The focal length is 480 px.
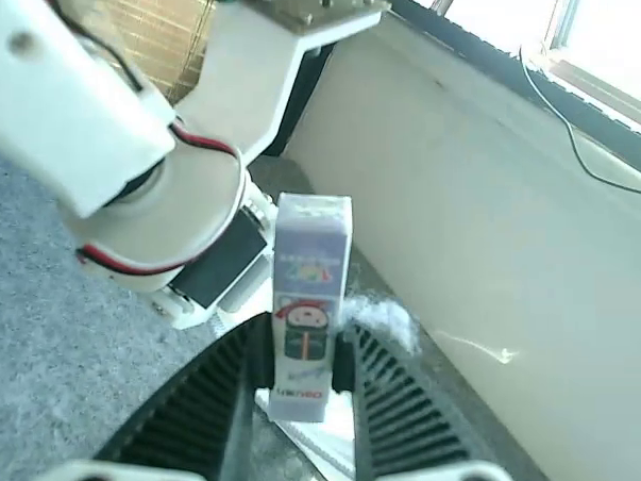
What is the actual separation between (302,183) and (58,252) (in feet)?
1.32

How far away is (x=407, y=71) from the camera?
60.4 centimetres

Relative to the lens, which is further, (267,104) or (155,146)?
(267,104)

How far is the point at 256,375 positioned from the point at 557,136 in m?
0.41

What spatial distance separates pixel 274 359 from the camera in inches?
4.80

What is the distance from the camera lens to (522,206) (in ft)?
1.59

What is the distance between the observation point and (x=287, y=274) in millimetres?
109

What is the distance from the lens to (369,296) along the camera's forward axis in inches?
22.59

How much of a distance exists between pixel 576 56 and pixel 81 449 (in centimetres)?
103.1

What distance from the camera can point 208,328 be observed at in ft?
1.35

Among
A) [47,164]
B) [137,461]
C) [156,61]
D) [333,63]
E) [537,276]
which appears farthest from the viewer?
[333,63]

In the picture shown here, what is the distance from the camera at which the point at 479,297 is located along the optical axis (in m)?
0.52

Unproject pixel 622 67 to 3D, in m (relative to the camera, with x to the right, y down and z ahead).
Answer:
(0.549, -0.314, 0.860)

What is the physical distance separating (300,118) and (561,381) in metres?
0.53

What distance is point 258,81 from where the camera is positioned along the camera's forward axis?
0.14m

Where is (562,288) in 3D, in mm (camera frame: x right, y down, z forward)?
(232, 46, 455)

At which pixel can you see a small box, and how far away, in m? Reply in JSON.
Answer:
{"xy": [309, 302], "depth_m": 0.113}
